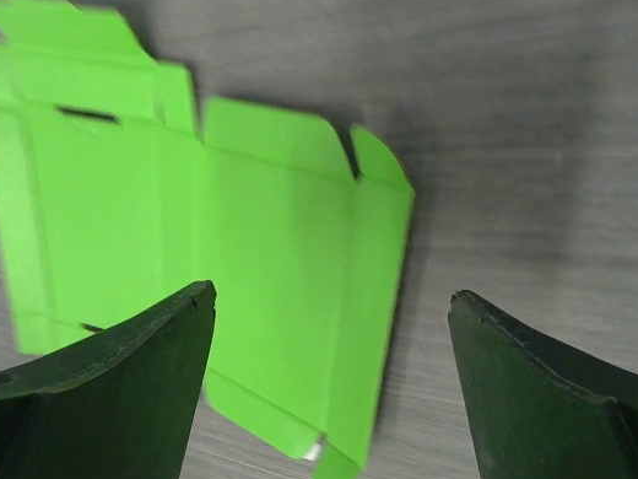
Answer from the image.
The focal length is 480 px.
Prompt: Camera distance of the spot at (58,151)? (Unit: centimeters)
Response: The depth is 25.1 centimeters.

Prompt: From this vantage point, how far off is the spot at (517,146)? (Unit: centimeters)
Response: Roughly 15.0 centimeters from the viewpoint.

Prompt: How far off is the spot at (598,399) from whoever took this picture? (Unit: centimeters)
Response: Approximately 6.4 centimeters.

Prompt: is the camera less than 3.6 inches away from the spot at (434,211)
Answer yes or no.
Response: no

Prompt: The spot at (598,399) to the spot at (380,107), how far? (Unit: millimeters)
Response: I'd say 125 millimeters.

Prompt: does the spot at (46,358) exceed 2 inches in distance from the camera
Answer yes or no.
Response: yes

